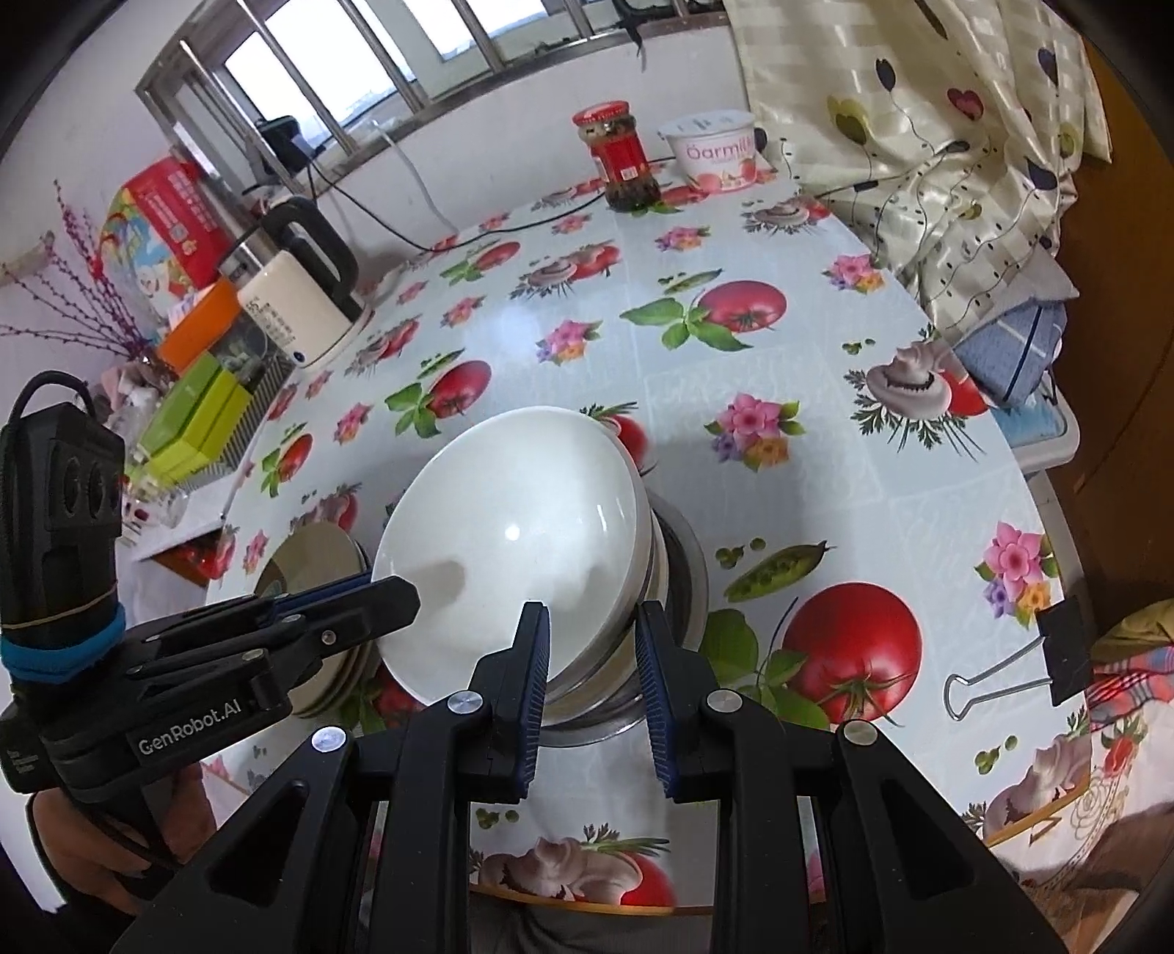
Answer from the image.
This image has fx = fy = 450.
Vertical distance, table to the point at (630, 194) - 0.022 m
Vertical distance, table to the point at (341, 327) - 0.026 m
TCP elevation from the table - 0.091 m
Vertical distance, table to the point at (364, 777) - 0.154 m
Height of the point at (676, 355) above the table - 0.000 m
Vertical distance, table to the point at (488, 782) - 0.144 m
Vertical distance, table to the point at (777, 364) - 0.000 m
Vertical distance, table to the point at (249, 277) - 0.181 m
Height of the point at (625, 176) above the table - 0.047 m
